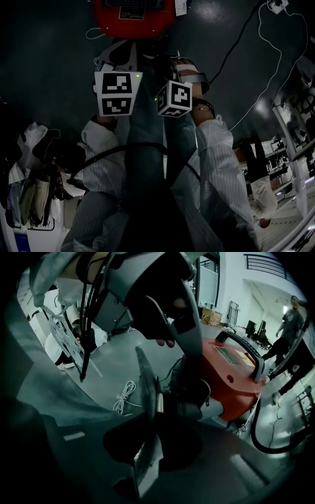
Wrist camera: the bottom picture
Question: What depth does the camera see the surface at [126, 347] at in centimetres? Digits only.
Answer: 112.6

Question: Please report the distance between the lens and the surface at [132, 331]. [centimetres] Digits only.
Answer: 158.5

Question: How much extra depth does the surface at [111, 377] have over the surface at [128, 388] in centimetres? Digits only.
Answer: 11.9

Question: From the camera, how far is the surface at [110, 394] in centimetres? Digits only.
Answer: 62.2

